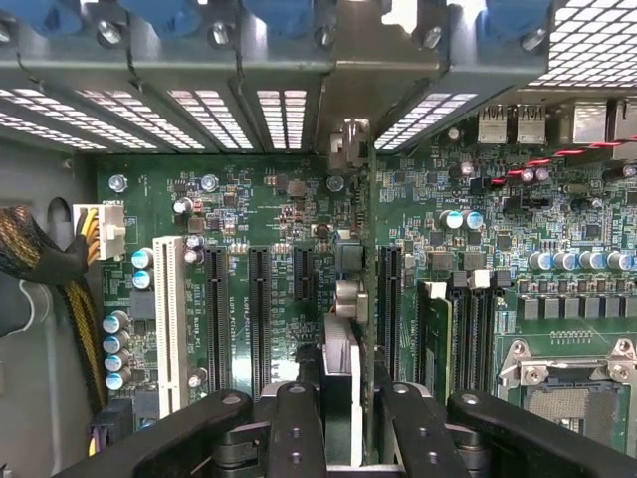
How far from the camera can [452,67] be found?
3.09 inches

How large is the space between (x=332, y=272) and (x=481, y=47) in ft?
0.41

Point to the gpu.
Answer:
[350, 300]

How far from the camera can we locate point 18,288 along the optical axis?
13.4cm

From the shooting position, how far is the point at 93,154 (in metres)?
0.18

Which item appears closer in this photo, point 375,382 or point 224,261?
point 375,382

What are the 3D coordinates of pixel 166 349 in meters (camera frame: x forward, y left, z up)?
(0.174, 0.067, -0.047)

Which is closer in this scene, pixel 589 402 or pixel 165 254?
pixel 165 254

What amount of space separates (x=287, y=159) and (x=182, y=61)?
10.9cm

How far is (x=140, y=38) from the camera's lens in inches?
2.86

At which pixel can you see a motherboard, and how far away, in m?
[260,199], 0.184 m

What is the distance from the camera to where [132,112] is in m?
0.11

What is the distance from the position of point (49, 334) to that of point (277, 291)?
0.10m

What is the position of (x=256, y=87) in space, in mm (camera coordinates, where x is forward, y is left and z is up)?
(87, 14, 35)

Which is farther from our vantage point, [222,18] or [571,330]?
[571,330]

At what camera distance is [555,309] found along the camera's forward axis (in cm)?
18.8

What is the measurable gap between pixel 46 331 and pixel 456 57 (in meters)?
0.17

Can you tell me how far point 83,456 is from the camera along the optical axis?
6.94 inches

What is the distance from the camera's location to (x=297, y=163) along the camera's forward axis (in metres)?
0.18
